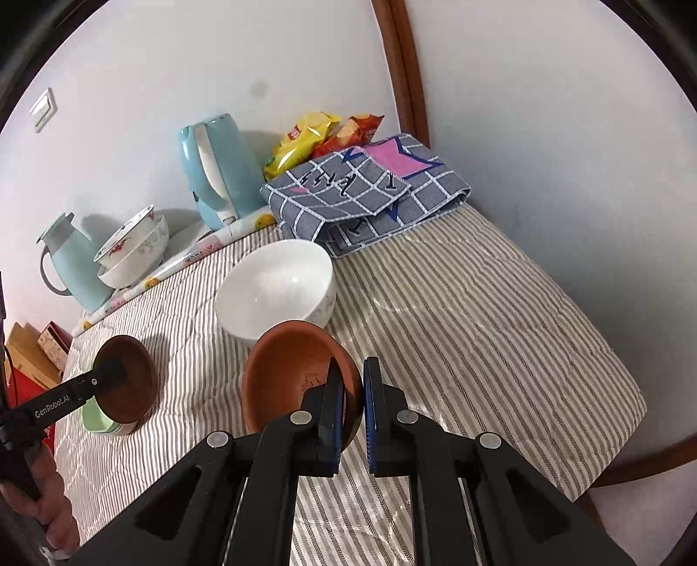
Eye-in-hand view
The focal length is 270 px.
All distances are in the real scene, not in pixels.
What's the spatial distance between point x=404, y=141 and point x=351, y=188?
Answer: 13.6 cm
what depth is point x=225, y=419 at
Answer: 22.2 cm
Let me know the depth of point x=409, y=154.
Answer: 37.2 cm
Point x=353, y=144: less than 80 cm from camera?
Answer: yes
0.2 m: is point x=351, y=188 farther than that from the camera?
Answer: yes
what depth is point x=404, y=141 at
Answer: 38.8 cm
